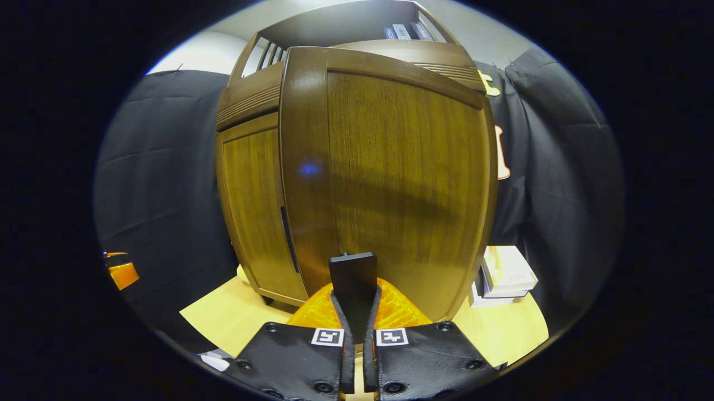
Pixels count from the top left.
[request] What is the distance between the camera and the spot at pixel (486, 282)? Round it. Tell me briefly.
[reply] The spot at pixel (486, 282) is at a depth of 40 cm.
[request] I want to know how far the spot at pixel (249, 163) is from the camera. Round it. Tell me briefly.
[reply] The camera is separated from the spot at pixel (249, 163) by 29 cm.
[request] Tell me how far into the scene the spot at pixel (250, 180) sits, measured from the camera. Round it. Tell me briefly.
[reply] The spot at pixel (250, 180) has a depth from the camera of 30 cm.
